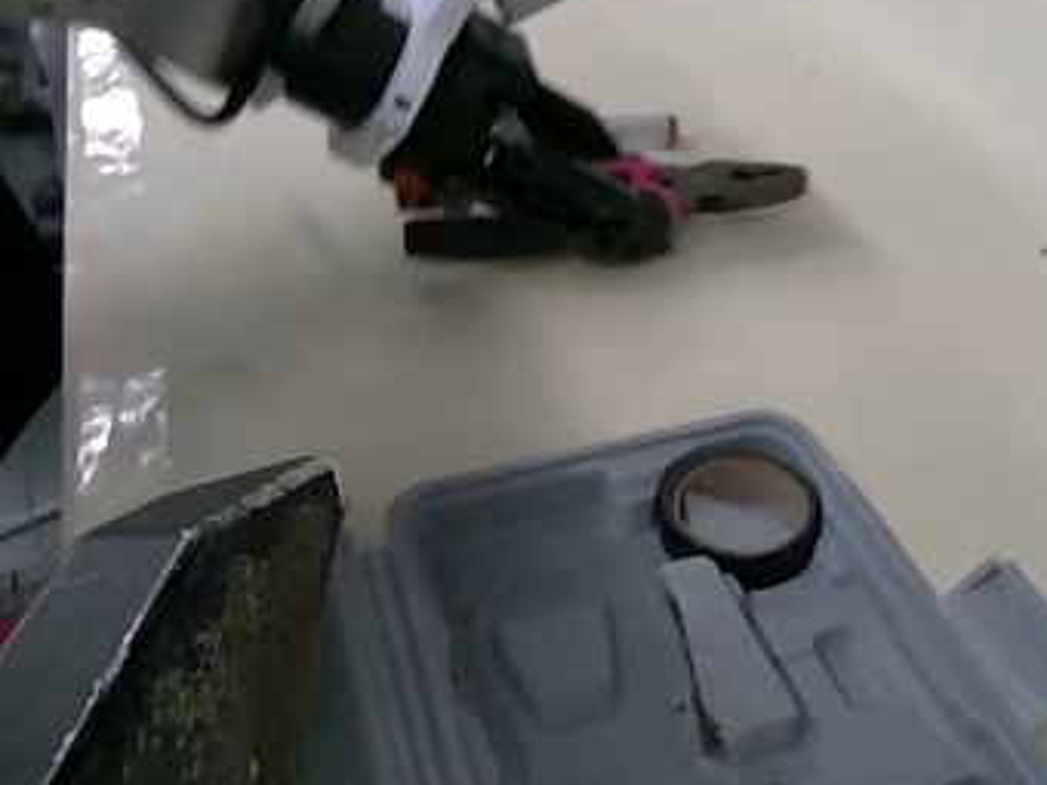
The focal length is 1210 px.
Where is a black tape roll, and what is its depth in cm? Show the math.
Location: (740, 475)
Edges: (661, 480), (817, 545)
Apparent span = √((817 − 661)² + (545 − 480)²) = 169 px
Actual span ≈ 4.6 cm
Depth = focal length × actual span / apparent span = 1210 × 4.6 / 169 = 32.9 cm
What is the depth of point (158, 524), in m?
0.074
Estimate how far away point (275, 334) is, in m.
0.387
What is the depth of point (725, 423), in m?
0.340
